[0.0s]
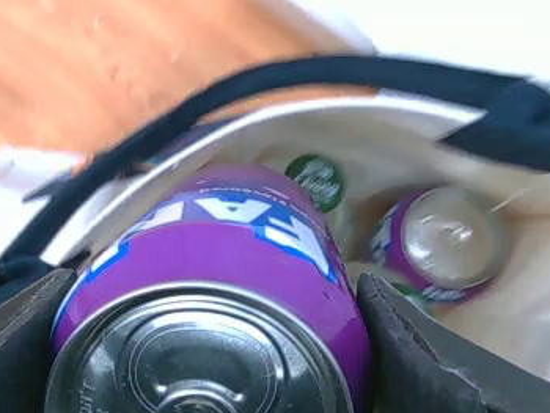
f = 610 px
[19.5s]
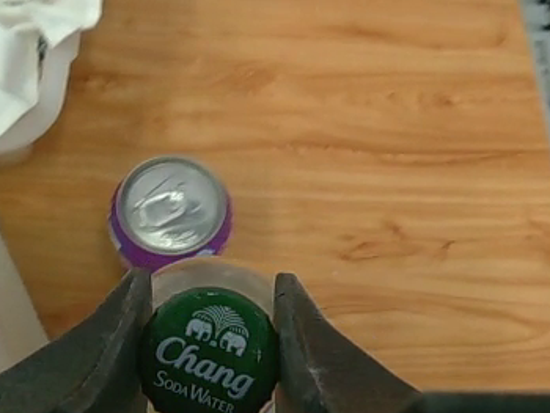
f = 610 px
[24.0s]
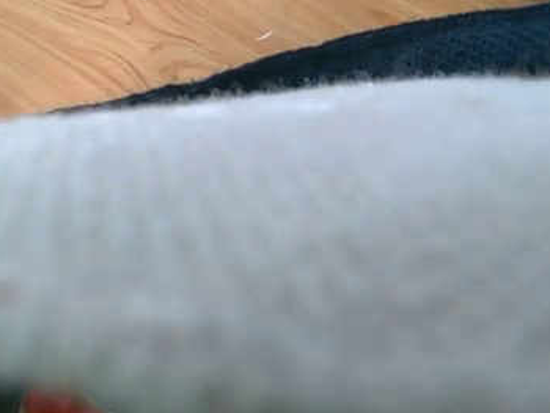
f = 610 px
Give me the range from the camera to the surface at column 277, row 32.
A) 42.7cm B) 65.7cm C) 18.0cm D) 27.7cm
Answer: D
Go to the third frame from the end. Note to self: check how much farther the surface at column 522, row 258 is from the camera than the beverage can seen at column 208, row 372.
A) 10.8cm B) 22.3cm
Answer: B
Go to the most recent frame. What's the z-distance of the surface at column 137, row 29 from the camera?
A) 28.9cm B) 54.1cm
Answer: A
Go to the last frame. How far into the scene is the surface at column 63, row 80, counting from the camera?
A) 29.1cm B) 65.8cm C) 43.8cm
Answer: A
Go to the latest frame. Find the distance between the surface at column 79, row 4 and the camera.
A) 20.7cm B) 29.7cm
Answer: B
